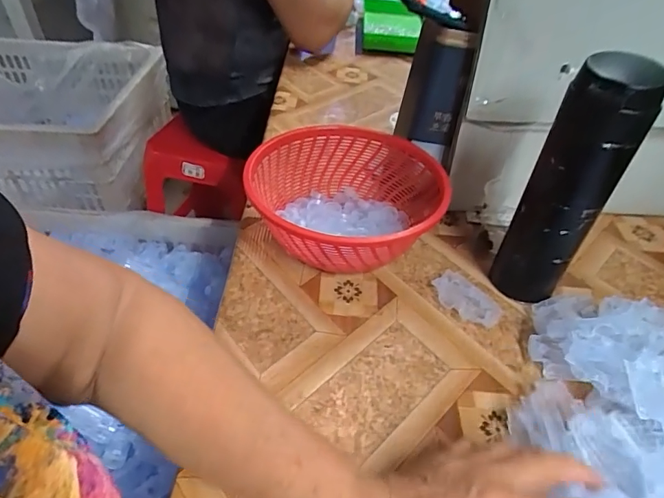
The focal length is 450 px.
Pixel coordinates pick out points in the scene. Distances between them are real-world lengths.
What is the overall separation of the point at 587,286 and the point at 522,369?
0.145m

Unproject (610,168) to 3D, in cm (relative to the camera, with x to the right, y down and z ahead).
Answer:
(21.2, -6.1, 34.4)

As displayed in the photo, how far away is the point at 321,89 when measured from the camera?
2.564 feet

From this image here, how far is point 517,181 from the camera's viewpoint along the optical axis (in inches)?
20.53

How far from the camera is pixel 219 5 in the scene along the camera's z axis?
843 millimetres

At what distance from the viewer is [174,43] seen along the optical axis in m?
0.947

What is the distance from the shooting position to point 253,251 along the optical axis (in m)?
0.487

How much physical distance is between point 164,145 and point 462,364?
934 mm

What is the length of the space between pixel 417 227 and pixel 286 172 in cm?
20.7

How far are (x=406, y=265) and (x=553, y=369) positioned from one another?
16.7 centimetres

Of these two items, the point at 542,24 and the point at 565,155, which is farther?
the point at 542,24

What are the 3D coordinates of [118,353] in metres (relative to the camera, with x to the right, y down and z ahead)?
(-0.134, 0.066, 0.282)

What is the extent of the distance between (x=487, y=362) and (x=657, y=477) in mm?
143

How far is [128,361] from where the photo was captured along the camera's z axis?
0.280 metres

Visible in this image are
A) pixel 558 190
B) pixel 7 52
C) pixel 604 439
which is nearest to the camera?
pixel 604 439

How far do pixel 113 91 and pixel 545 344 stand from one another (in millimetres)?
1889

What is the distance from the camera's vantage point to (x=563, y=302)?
1.441 feet

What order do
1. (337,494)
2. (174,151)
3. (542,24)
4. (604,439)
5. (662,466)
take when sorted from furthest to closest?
(174,151) → (542,24) → (604,439) → (662,466) → (337,494)

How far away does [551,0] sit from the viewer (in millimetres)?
404

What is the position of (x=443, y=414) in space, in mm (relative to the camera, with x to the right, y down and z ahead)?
(90, 133, 362)

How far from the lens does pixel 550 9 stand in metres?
0.411

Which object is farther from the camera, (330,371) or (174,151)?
(174,151)

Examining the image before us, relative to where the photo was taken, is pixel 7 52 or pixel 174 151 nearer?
pixel 174 151
